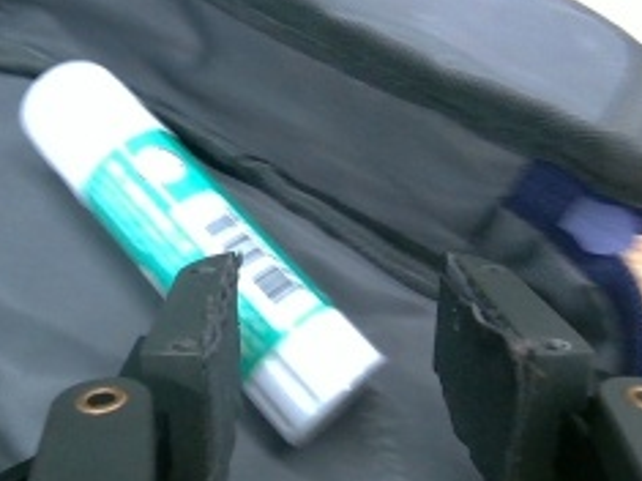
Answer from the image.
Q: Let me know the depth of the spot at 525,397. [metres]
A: ~0.071 metres
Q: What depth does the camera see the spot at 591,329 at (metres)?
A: ~0.119 metres
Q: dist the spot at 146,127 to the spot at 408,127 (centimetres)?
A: ~5.7 centimetres
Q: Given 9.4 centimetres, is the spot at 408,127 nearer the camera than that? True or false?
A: false
